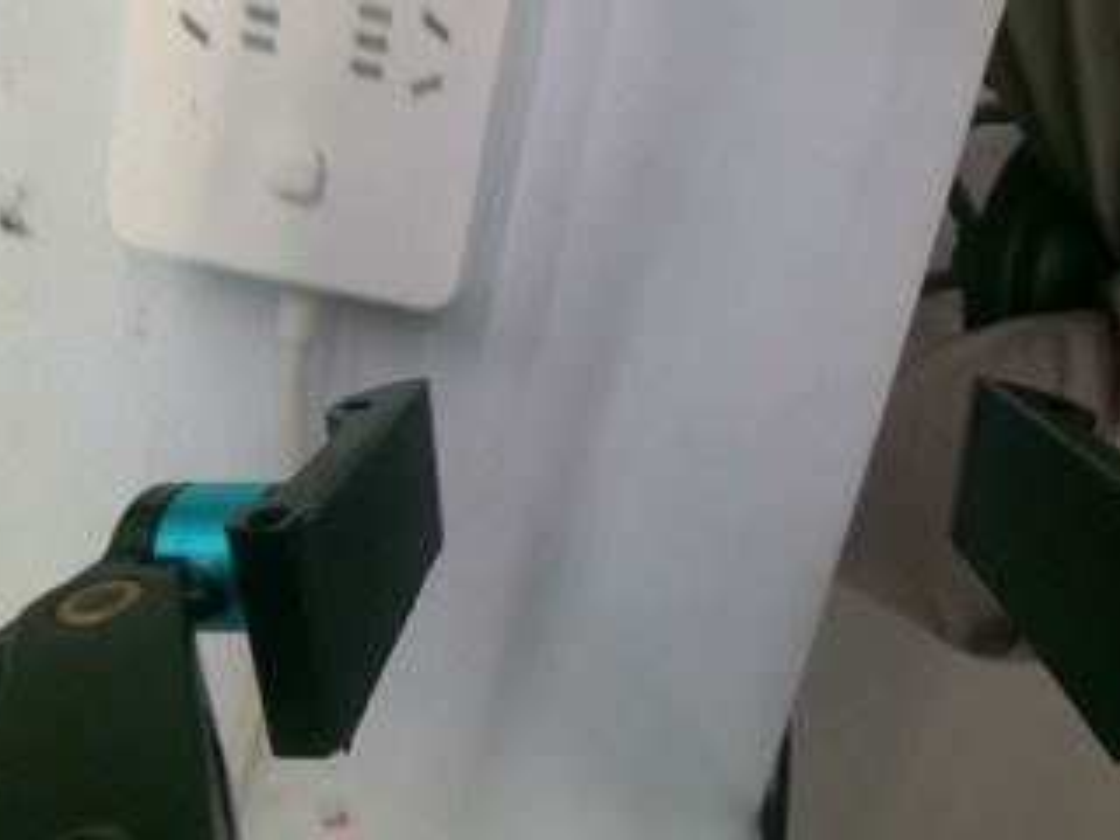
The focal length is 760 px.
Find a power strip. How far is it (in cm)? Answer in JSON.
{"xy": [320, 145], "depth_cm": 18.2}
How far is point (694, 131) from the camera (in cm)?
21.6
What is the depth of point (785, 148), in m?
0.218
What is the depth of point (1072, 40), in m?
0.357
